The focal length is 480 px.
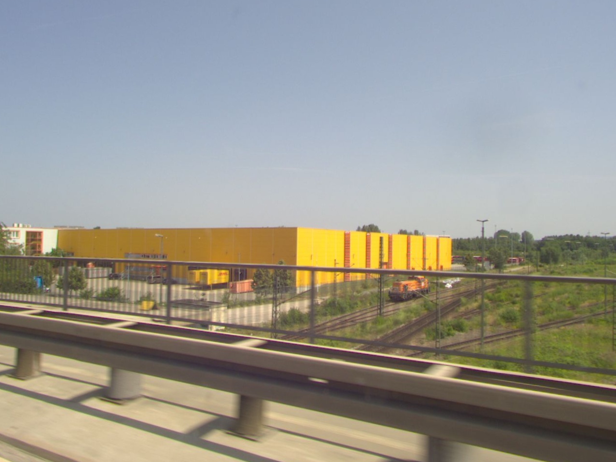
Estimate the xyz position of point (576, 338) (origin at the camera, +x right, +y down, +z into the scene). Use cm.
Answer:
(2953, 1145, 5471)

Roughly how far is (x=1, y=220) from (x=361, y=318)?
152ft

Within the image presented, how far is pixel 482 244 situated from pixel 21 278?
4236 centimetres

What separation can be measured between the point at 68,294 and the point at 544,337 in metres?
52.4

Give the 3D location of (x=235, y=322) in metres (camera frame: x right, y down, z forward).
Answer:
(-9.53, 11.37, 61.47)

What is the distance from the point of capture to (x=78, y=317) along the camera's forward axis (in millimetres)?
7915

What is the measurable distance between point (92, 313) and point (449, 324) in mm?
57915

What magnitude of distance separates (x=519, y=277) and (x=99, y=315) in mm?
6673

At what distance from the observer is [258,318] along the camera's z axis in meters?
65.1

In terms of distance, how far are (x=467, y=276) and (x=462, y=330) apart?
58.3 meters

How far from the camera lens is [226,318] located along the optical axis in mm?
53773

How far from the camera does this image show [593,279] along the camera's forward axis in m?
4.70

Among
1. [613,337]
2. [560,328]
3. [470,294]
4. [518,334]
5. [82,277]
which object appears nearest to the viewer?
[470,294]

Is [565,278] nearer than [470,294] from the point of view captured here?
Yes

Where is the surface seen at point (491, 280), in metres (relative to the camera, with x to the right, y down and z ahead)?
(1.93, 0.51, 5.18)

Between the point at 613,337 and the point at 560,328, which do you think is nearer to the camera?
the point at 613,337

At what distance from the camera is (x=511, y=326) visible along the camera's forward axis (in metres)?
64.6

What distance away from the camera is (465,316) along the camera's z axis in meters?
73.6

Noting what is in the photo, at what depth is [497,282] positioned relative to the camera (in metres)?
5.09

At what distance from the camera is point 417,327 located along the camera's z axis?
62833 mm

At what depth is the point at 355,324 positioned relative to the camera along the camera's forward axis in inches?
2480

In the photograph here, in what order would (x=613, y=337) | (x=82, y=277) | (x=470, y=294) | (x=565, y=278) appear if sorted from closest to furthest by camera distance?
1. (x=565, y=278)
2. (x=470, y=294)
3. (x=82, y=277)
4. (x=613, y=337)

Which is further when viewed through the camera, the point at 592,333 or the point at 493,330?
the point at 493,330
